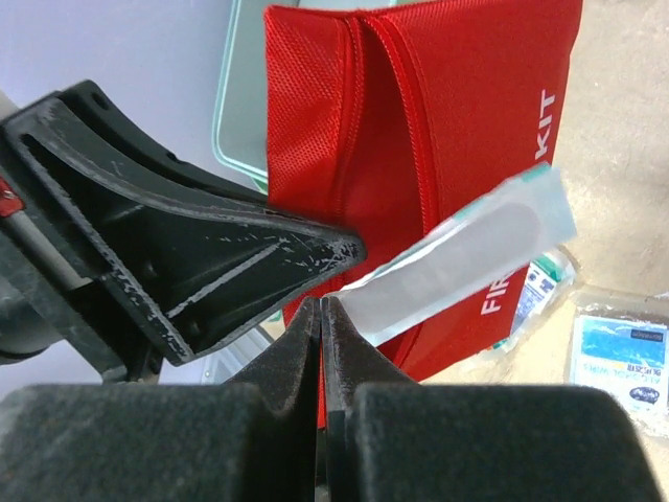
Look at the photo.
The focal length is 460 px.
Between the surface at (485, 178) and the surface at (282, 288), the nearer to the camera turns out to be the surface at (485, 178).
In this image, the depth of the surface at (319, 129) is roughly 5.3 inches.
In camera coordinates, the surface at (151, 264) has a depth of 6.2 inches.
